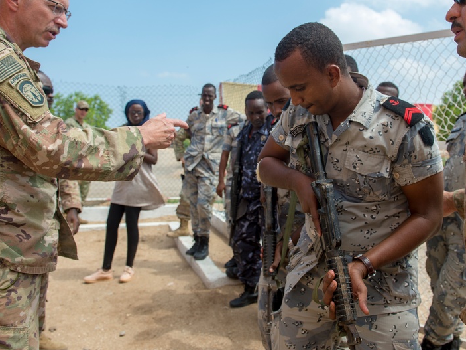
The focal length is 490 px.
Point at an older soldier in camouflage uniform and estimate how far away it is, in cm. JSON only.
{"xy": [204, 163], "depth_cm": 421.7}
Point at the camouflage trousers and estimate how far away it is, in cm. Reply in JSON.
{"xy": [325, 331], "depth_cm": 154.0}
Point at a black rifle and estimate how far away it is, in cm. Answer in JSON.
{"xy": [333, 239], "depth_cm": 138.4}
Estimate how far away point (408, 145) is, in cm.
144.6
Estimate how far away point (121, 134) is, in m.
1.58
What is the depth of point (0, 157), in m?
1.47
